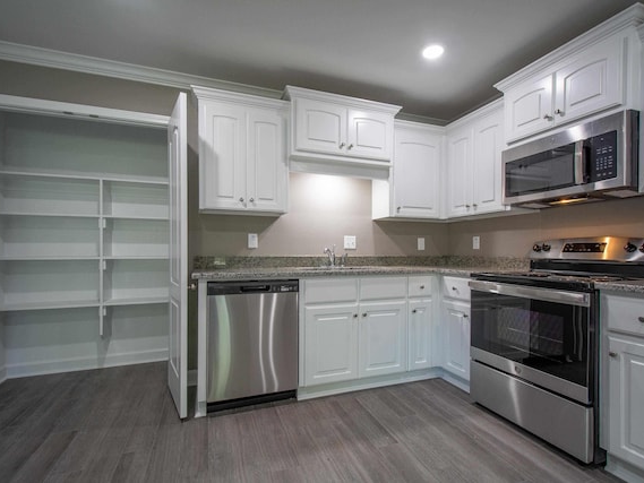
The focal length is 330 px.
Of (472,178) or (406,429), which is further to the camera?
(472,178)

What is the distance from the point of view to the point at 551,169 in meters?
2.12

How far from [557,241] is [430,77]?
1.60 meters

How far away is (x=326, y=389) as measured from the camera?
8.03 ft

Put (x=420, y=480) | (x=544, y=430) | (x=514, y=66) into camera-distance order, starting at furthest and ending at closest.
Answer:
(x=514, y=66), (x=544, y=430), (x=420, y=480)

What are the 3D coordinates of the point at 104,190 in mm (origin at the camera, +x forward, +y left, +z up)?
(2967, 2005, 470)

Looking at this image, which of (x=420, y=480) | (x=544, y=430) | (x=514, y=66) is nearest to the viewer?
(x=420, y=480)

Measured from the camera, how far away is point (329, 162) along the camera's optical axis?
2738 mm

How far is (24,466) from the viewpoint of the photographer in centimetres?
160

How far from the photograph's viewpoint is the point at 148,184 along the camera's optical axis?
3.10 meters

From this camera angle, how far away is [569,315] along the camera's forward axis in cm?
174

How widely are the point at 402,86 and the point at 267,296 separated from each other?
211cm

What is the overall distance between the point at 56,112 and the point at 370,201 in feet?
8.73

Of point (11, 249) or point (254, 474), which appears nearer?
point (254, 474)

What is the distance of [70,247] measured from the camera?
2902 mm

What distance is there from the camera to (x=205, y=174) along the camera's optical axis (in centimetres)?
240

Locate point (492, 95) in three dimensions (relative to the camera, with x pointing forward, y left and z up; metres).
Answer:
(3.03, -1.56, 1.34)

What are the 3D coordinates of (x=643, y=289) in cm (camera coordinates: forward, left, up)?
(147, -142, -21)

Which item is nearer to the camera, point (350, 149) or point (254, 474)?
point (254, 474)

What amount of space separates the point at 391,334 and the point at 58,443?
2.20 meters

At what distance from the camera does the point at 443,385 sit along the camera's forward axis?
104 inches

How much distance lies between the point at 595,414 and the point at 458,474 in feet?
2.47

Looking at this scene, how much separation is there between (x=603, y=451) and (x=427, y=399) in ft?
3.19
